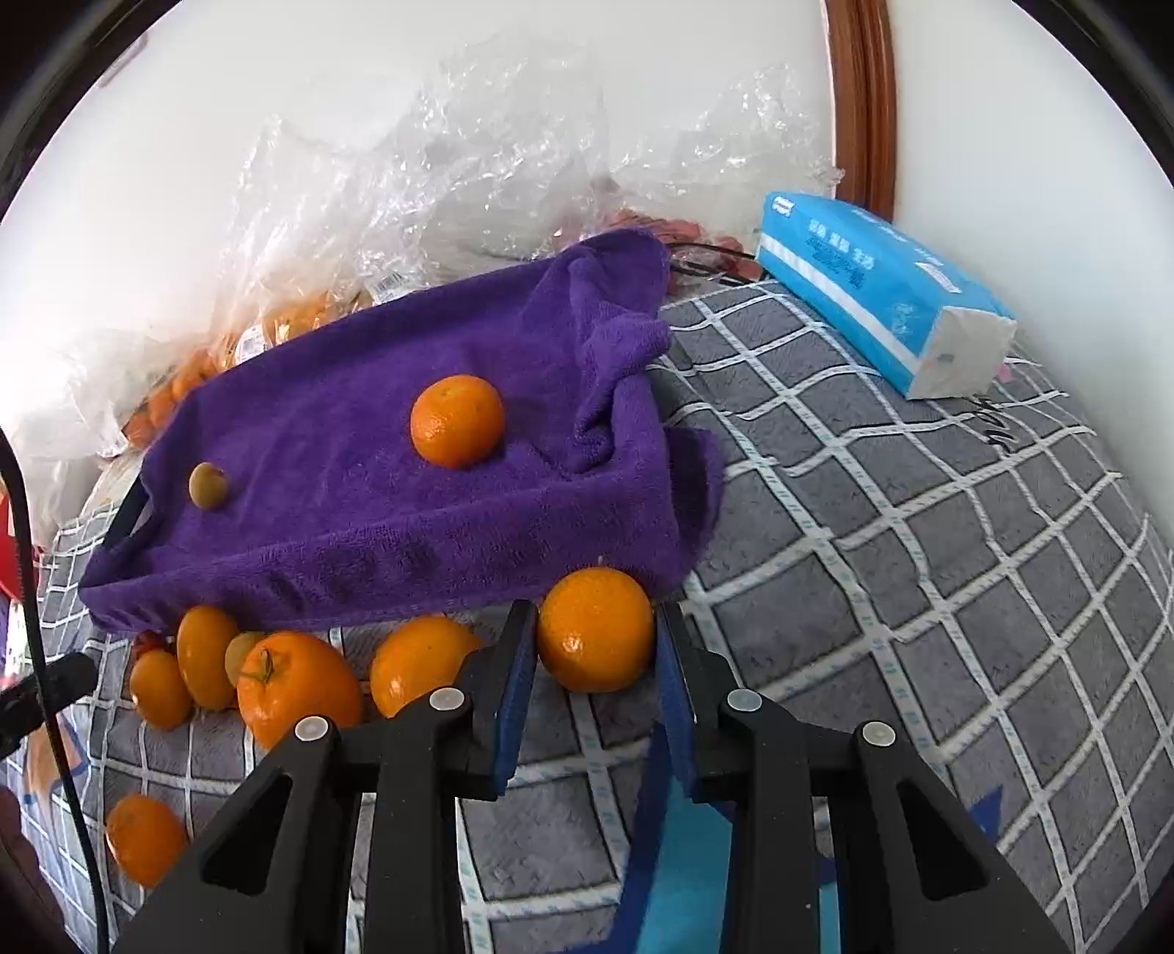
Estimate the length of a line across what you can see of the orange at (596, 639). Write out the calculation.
Physical size ≈ 3.2 cm
Endpoints: (592, 567), (599, 693)
Size in the image = √((599 - 592)² + (693 - 567)²) = 126 px
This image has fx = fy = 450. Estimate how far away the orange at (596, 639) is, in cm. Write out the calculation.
Depth = focal length · physical size / size in the image = 450 · 3.2 / 126 = 11.4 cm
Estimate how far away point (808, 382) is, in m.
0.183
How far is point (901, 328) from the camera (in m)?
0.161
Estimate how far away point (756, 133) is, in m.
0.266
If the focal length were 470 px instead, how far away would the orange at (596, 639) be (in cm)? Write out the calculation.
Depth = focal length · physical size / size in the image = 470 · 3.2 / 126 = 11.9 cm
